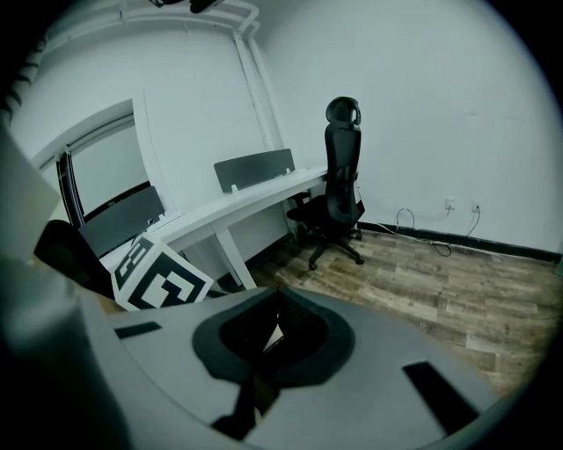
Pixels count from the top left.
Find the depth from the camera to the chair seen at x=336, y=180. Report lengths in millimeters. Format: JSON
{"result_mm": 767}
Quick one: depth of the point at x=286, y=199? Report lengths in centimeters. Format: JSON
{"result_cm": 139.2}
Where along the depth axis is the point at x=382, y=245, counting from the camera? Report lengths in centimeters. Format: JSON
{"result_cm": 103.8}
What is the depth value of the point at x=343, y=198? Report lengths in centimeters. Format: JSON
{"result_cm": 86.4}
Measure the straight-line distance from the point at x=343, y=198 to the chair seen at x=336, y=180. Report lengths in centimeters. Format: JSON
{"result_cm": 16.1}
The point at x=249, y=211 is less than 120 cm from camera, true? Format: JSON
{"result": true}
